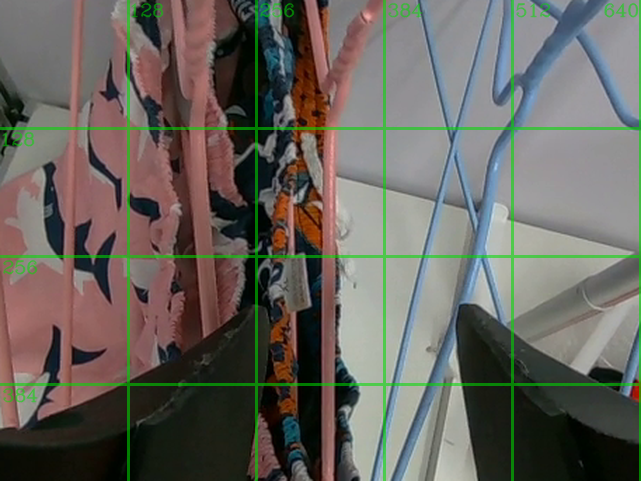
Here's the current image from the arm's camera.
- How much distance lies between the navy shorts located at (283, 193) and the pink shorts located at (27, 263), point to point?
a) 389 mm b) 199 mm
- a
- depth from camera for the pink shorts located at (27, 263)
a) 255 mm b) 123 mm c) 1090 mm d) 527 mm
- d
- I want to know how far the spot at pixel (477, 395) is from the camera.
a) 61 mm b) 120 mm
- b
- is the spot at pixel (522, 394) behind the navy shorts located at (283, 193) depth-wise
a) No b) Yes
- a
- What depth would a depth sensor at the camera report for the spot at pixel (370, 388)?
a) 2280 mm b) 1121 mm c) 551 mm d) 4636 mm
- c
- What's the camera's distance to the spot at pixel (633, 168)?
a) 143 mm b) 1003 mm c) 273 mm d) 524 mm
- d
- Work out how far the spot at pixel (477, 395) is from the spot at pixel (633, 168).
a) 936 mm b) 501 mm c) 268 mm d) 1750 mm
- b
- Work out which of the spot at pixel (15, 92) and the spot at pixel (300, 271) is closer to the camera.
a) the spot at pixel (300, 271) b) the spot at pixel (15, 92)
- a
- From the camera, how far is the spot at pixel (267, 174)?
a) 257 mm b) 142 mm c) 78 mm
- a
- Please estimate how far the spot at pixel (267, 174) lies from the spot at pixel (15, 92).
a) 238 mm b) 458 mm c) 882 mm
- b
